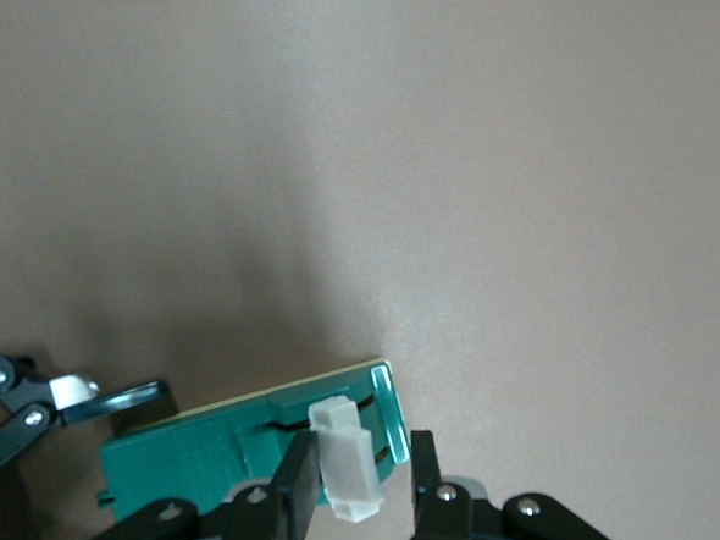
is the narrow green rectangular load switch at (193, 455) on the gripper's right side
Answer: No
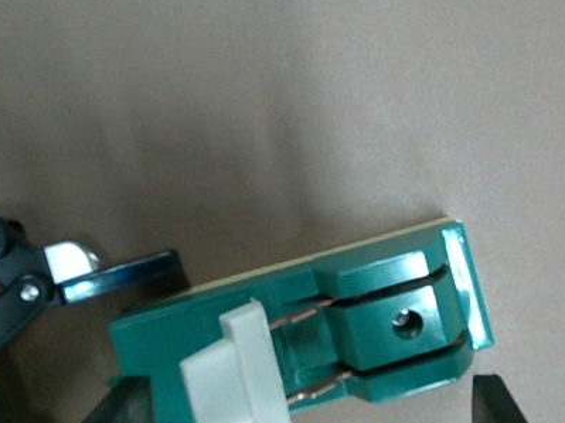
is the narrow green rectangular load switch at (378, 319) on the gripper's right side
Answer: Yes
